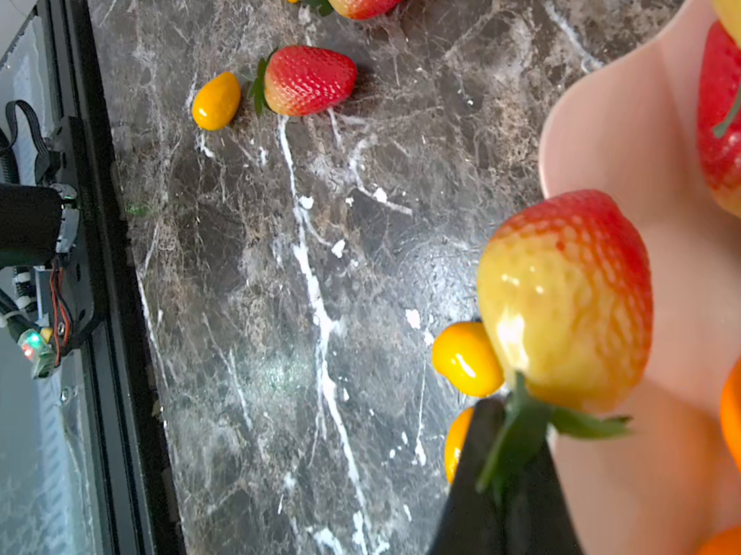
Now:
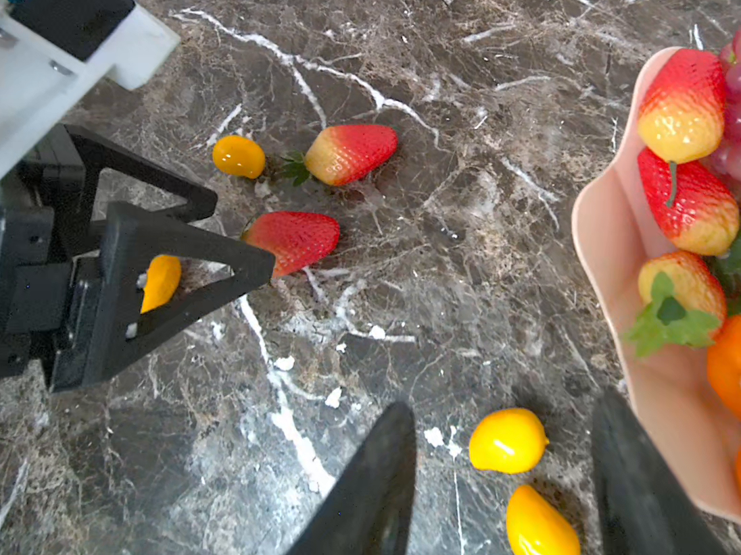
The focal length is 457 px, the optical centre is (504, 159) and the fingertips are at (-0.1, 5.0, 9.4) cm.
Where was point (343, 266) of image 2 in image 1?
[360, 115]
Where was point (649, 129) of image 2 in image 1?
out of view
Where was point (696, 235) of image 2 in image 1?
out of view
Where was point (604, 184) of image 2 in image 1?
[631, 71]
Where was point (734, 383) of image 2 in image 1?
out of view
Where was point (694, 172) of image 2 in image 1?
out of view
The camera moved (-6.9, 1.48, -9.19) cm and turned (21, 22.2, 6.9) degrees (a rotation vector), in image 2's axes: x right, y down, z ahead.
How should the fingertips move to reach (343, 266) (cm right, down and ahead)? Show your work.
Match in image 1: (360, 115)
Lens distortion: small
Without the rotation = (360, 115) rotated by (-21, -22.2, -6.9) degrees = (115, 335)
Parallax in x = 115 - 343 = -228 px
Pixels from centre = 115 - 504 = -389 px
Depth = (focal length * move right - pixels from centre * move ahead) / parallax = (457 * (-6.9) - (-389) * (-9.19)) / (-228) = (-3153.3 - 3574.91) / (-228) = -6728.21 / (-228) = 29.5 cm
Right of the camera ≈ -10.4 cm
Down from the camera ≈ 6.5 cm
Offset = (right, down, depth) - fingertips = (-10.4, 6.5, 29.5) - (-0.1, 5.0, 9.4) = (-10.3, 1.5, 20.1) cm
Between the fingers? no
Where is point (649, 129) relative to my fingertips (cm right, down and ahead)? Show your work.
Match in image 1: out of view, so can't triangulate
Depth ≈ 22.3 cm
Right of the camera ≈ 7.1 cm
Down from the camera ≈ -1.3 cm
Offset = (right, down, depth) - fingertips = (7.1, -1.3, 22.3) - (-0.1, 5.0, 9.4) = (7.2, -6.3, 12.9) cm
Between the fingers? no
